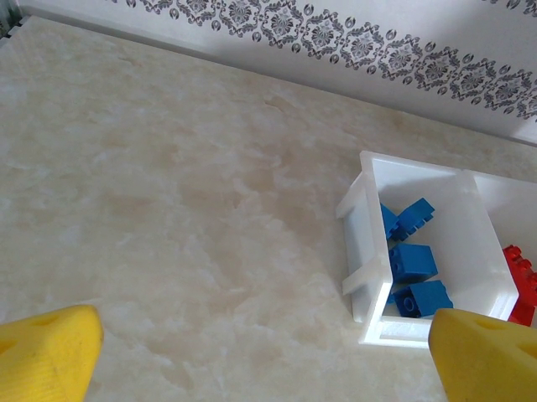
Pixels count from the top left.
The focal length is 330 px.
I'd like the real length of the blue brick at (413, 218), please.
4.9 centimetres
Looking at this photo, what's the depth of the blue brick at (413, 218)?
35.0 centimetres
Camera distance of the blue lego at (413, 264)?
33.4 centimetres
